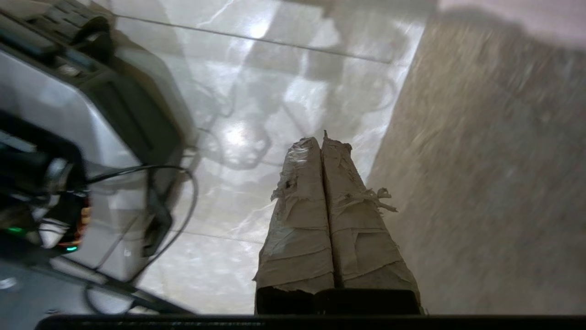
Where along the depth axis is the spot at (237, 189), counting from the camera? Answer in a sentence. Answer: Relative to the camera, the spot at (237, 189) sits at a depth of 774mm.
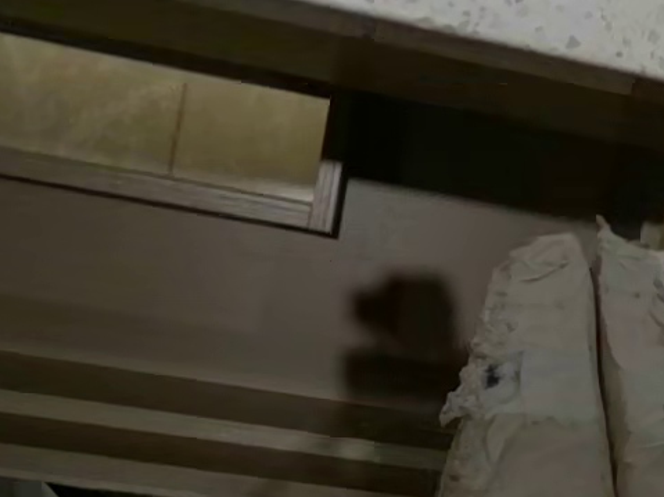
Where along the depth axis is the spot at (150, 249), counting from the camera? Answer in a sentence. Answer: Relative to the camera, the spot at (150, 249) sits at a depth of 864mm.
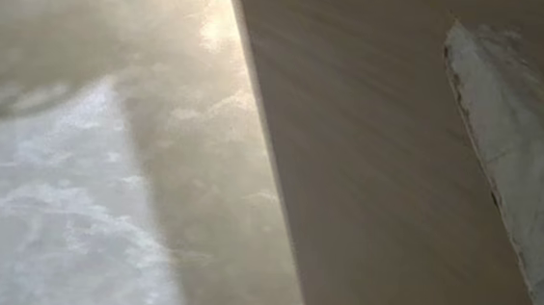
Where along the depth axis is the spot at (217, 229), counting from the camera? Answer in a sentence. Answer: Relative to the camera, the spot at (217, 229) sits at a depth of 647mm.
